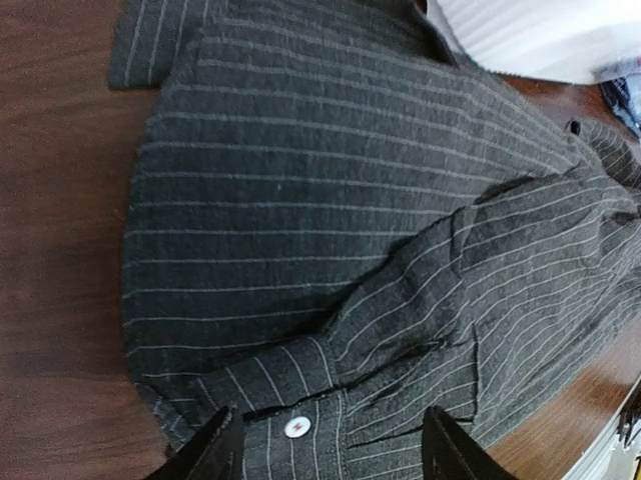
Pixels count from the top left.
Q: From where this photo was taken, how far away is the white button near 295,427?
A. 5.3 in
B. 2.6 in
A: A
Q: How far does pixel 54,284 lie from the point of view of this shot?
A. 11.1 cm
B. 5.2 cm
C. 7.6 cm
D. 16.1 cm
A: A
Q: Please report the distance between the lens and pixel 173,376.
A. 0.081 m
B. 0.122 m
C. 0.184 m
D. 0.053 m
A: B
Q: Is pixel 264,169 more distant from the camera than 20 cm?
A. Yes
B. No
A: B
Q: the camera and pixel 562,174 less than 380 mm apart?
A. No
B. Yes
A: B
